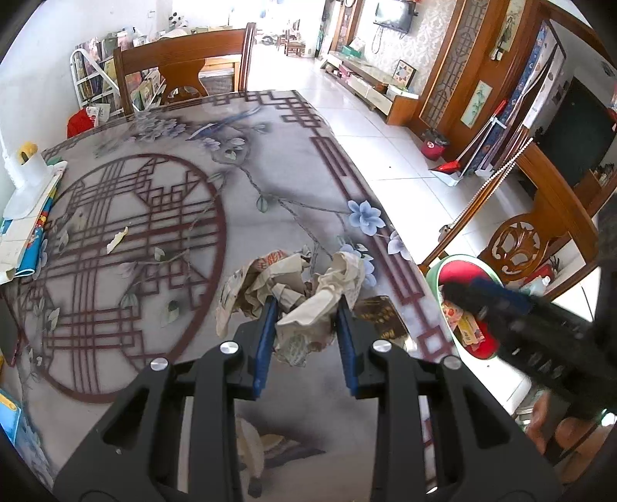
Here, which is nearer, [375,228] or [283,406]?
[283,406]

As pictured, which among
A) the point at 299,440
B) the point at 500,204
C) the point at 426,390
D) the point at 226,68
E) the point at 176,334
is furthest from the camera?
the point at 500,204

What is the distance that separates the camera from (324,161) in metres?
0.403

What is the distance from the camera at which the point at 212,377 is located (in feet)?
0.193

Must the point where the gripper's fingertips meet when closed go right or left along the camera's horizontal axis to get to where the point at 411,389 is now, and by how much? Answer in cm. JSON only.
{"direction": "right", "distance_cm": 3.0}

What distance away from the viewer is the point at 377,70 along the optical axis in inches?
95.47

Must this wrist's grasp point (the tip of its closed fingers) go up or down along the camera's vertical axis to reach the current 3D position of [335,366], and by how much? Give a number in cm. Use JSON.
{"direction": "down", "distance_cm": 9.2}

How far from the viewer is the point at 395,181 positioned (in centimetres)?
165.1

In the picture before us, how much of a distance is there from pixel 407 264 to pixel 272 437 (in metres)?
0.268

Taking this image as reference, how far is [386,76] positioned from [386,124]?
78.6 cm

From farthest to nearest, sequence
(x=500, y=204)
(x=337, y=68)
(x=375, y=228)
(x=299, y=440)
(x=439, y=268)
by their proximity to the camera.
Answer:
(x=337, y=68)
(x=500, y=204)
(x=439, y=268)
(x=375, y=228)
(x=299, y=440)

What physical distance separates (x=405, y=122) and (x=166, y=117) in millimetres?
2541

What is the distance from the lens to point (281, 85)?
2.472 metres

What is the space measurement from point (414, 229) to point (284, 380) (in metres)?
1.402

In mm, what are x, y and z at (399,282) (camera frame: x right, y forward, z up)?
(118, 286, -51)

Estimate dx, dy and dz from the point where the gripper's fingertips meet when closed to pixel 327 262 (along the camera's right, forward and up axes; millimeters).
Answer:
(25, 157, 10)

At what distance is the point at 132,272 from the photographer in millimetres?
236

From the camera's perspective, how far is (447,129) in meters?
1.858

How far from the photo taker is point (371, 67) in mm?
2478

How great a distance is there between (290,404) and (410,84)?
3.021 meters

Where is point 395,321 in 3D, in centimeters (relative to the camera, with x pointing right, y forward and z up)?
(7.2, 17.5, -6.4)

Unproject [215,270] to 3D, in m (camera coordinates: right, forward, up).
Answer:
(-0.106, 0.260, -0.032)

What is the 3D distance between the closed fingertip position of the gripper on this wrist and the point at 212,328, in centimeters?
14.5

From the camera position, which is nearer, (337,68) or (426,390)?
(426,390)

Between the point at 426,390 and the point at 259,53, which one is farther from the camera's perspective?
the point at 259,53

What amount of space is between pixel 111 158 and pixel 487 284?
0.626 m

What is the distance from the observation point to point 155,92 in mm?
1002
